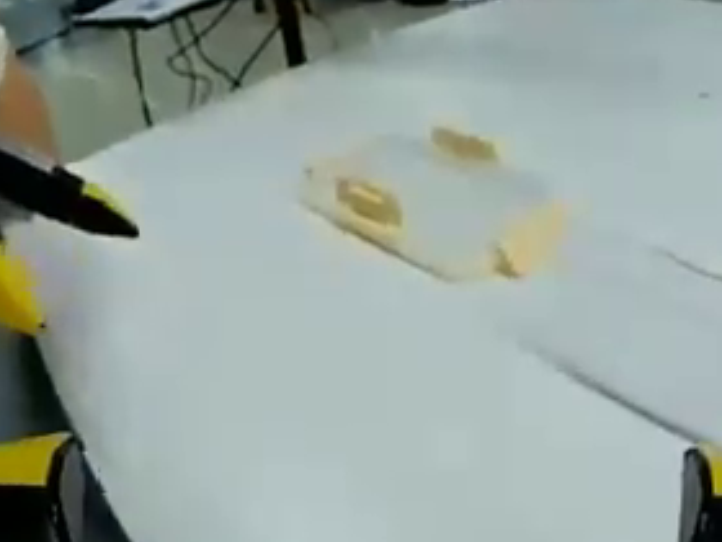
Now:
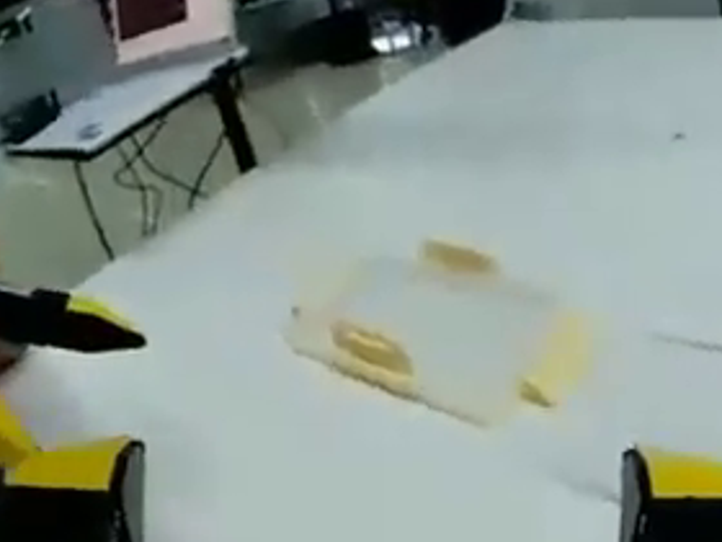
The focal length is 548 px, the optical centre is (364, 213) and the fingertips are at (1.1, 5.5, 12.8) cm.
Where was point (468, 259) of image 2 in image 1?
[472, 147]
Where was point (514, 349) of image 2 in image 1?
[497, 226]
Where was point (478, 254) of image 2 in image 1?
[481, 142]
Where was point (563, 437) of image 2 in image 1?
[527, 306]
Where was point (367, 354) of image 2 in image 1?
[363, 208]
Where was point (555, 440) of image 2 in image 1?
[519, 306]
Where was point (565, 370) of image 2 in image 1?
[538, 250]
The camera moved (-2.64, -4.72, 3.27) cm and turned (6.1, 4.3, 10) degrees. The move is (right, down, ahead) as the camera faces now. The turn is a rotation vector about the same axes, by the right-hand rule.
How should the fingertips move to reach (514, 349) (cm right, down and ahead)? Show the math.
In image 1: (497, 226)
Lens distortion: too large to triangulate
Estimated depth ≈ 30.7 cm
Right of the camera ≈ 8.8 cm
Down from the camera ≈ 8.0 cm
From the fingertips = (right, down, depth) - fingertips = (8.8, 8.0, 30.7) - (1.1, 5.5, 12.8) = (7.7, 2.5, 17.9) cm
Between the fingers? no
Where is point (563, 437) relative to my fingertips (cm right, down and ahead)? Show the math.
In image 1: (527, 306)
Lens distortion: too large to triangulate
Estimated depth ≈ 24.3 cm
Right of the camera ≈ 9.9 cm
Down from the camera ≈ 11.1 cm
From the fingertips = (right, down, depth) - fingertips = (9.9, 11.1, 24.3) - (1.1, 5.5, 12.8) = (8.8, 5.6, 11.5) cm
Between the fingers? no
